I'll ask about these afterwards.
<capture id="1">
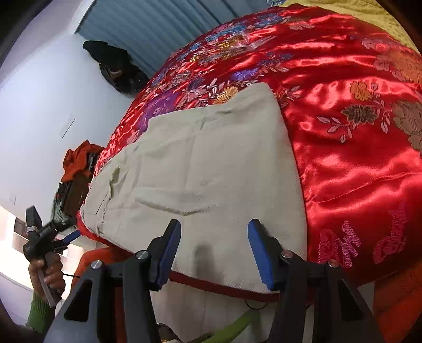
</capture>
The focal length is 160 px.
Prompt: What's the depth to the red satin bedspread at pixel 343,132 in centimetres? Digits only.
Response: 10.5

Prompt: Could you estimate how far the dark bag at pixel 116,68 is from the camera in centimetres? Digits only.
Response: 175.2

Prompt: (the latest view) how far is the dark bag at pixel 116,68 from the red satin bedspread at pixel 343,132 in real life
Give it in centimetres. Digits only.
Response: 282.5

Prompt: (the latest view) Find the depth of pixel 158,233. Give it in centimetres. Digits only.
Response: 16.3

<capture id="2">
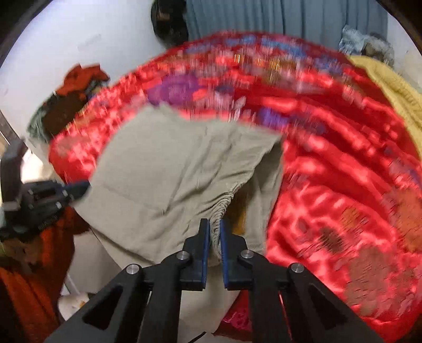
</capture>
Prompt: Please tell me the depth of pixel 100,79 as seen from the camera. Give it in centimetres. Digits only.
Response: 111.0

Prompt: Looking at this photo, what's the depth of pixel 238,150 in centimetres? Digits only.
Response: 18.7

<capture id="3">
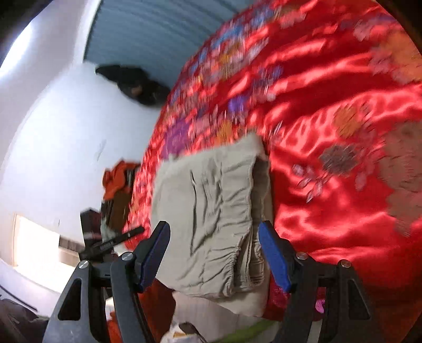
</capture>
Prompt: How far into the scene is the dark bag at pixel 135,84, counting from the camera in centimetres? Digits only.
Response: 208.7

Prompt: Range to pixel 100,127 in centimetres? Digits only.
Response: 197.4

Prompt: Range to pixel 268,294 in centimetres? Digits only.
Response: 14.6

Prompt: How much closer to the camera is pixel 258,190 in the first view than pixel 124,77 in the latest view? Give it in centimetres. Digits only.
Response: 185.3

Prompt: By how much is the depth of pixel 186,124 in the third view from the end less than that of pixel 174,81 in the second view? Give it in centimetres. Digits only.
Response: 19.2

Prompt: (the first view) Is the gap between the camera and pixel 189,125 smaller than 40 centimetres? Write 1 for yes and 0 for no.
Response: 1

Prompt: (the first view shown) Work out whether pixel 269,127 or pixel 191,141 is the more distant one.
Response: pixel 191,141

